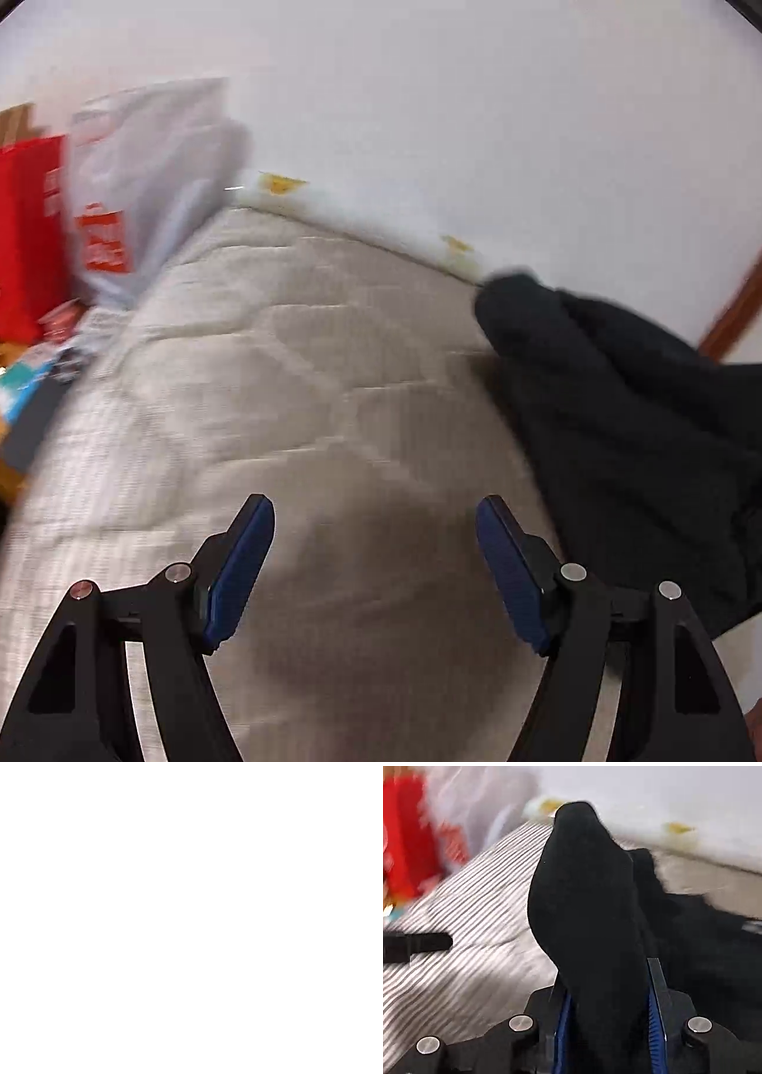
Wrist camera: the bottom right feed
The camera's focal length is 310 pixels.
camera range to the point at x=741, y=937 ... 32.2 cm.
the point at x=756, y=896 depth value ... 41.2 cm.
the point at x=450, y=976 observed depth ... 30.0 cm.
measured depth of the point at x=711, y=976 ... 27.6 cm.
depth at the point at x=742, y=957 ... 29.4 cm.
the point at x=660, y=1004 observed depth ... 9.1 cm.
